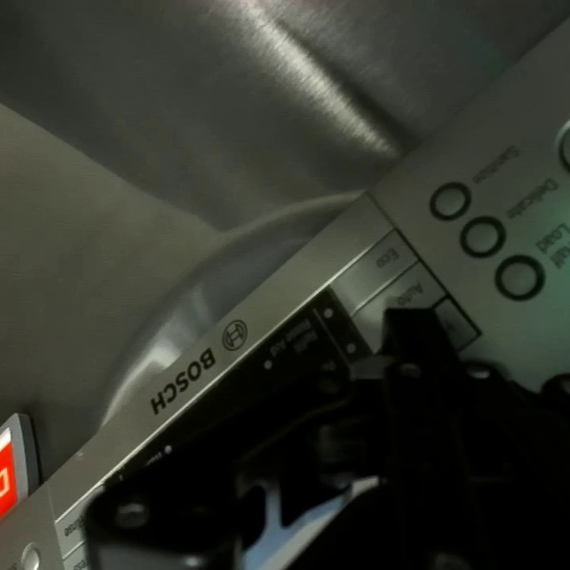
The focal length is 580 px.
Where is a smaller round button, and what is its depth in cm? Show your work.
Location: (451, 196)
Edges: (431, 201), (470, 201)
Span in pixels = 470 − 431 = 39 px
Actual span ≈ 1.2 cm
Depth = focal length × actual span / span in pixels = 580 × 1.2 / 39 = 17.8 cm
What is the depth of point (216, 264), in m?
0.258
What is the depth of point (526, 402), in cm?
11.9
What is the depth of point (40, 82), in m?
0.459
